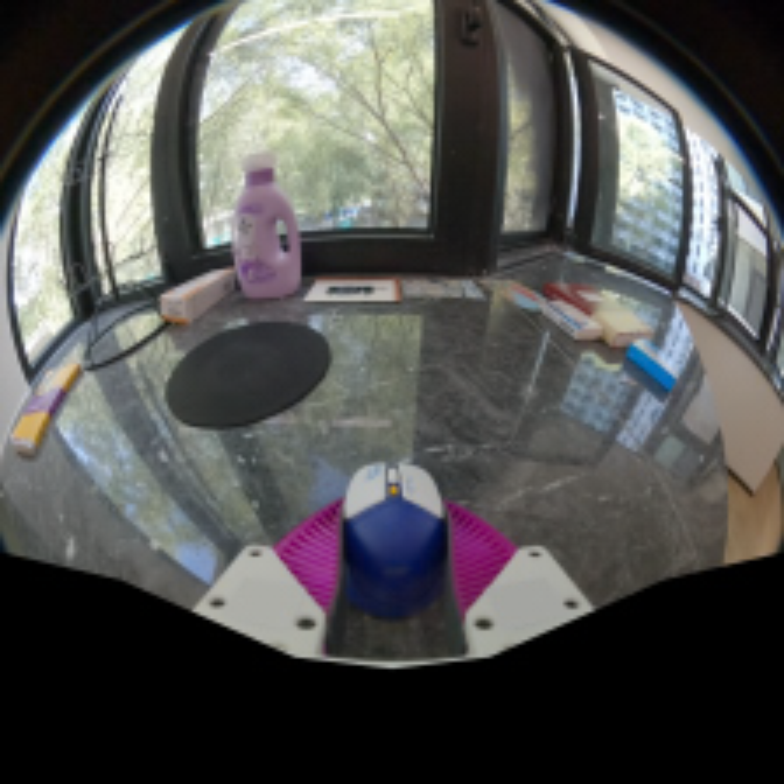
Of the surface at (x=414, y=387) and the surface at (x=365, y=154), the surface at (x=365, y=154) is higher.
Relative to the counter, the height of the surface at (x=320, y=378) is 0 cm.
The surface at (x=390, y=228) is 9 cm above the counter.
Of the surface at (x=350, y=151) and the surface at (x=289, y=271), the surface at (x=350, y=151) is higher.
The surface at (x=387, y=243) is 7 cm above the counter.
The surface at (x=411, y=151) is 27 cm above the counter.
